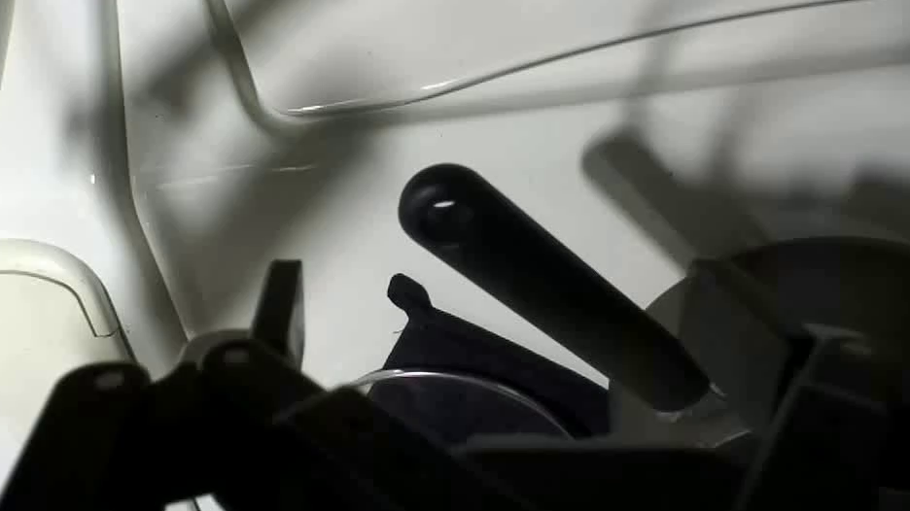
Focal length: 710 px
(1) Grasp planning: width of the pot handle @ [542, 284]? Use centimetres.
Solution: 2.7 cm.
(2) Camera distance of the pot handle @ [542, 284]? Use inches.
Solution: 8.8 in.
